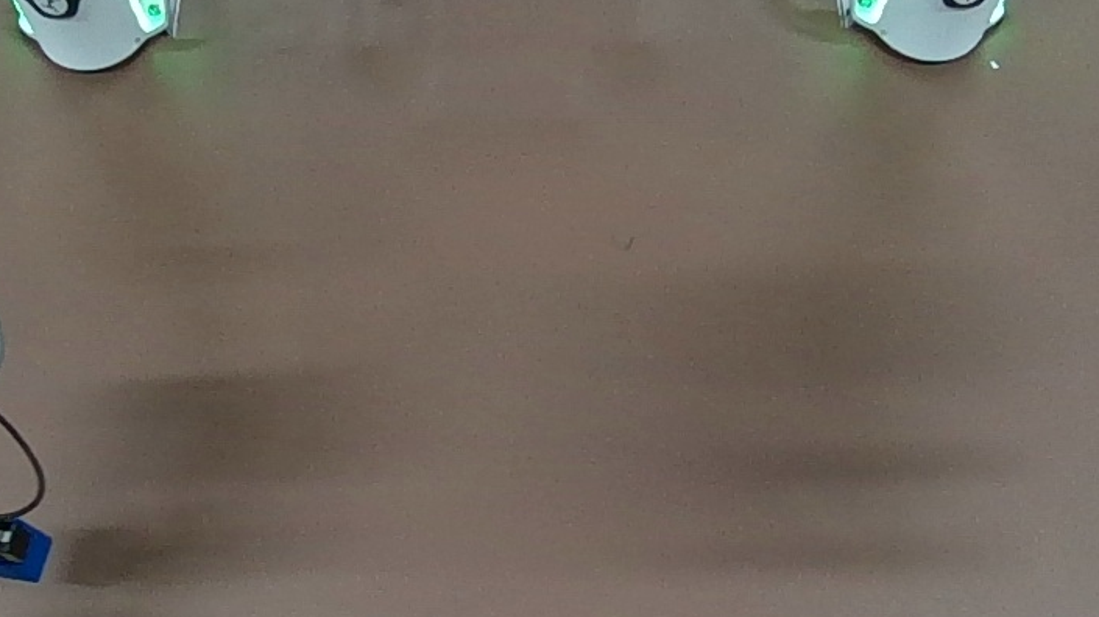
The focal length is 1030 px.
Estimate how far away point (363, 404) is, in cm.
113.8
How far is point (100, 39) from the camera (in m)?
1.253
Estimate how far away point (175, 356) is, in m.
1.160
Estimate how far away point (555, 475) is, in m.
1.101
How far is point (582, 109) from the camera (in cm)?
125.1
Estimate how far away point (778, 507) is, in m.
1.082
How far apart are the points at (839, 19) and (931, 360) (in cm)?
46.8
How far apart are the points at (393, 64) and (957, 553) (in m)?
0.861
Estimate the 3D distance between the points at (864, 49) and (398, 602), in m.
0.887
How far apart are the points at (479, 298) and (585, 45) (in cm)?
36.8
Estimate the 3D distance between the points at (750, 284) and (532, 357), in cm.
26.6
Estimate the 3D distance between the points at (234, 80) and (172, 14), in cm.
13.2
